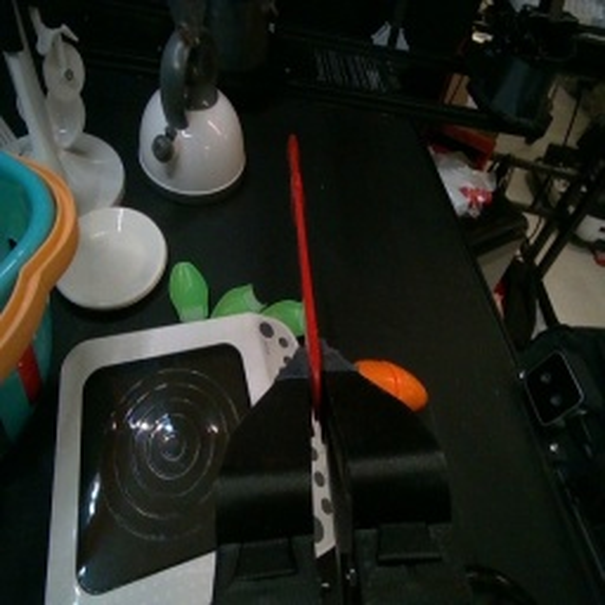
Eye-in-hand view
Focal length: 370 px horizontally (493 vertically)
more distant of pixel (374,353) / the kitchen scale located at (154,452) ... pixel (374,353)
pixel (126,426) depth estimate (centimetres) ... 24.1
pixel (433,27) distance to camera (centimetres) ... 68.6
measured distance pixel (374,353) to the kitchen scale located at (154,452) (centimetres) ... 20.2
